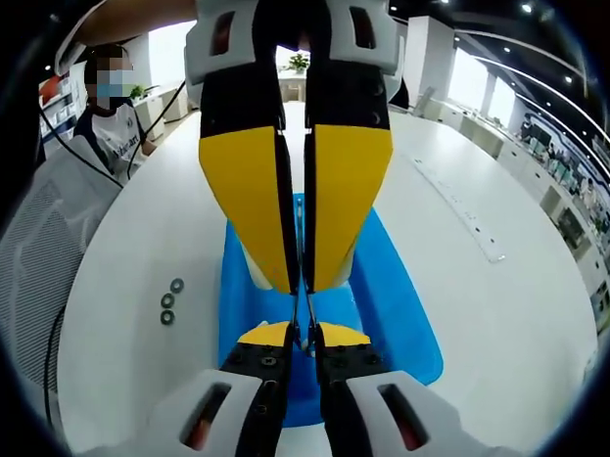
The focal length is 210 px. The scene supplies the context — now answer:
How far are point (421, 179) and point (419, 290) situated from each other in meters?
0.23

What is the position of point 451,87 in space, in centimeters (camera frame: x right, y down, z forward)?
(288.4, -280.0, 258.0)

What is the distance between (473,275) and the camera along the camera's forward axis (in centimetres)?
18.3

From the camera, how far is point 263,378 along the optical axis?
2.22 inches

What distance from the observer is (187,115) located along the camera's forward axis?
3342 millimetres

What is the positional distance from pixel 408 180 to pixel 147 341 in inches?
16.08

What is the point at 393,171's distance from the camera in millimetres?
328

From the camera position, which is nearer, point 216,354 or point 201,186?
point 216,354

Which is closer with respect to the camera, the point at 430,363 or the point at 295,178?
the point at 430,363

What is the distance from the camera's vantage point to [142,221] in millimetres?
218

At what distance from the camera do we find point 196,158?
13.42 inches

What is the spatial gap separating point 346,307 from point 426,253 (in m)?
0.12

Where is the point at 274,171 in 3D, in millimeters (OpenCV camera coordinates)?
(-7, -14, 48)

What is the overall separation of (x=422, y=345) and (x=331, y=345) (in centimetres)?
6.7

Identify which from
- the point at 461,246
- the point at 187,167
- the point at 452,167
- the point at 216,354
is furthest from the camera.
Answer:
the point at 452,167

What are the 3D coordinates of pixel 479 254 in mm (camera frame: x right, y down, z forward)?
(235, 35, 205)

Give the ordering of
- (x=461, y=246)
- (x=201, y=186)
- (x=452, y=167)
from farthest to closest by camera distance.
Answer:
(x=452, y=167)
(x=201, y=186)
(x=461, y=246)

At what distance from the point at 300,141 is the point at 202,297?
34.1cm

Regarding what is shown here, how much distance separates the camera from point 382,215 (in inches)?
9.67

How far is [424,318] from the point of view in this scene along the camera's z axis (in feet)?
0.33

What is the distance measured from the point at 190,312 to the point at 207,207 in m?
0.14

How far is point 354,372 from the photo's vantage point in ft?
0.20

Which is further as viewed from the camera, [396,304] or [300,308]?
[300,308]
